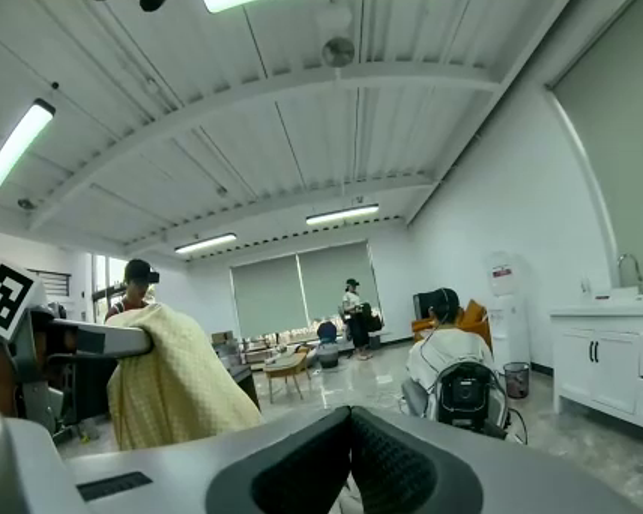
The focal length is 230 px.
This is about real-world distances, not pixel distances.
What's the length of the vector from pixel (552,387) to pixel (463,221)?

Around 2.30 meters

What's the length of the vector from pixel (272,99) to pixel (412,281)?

Around 3.78 meters

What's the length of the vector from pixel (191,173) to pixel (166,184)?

Around 0.39 meters

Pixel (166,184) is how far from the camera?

Around 2.62 meters

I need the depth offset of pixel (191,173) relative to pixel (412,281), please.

Around -1.67 meters

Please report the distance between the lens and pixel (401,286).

Around 4.26 meters

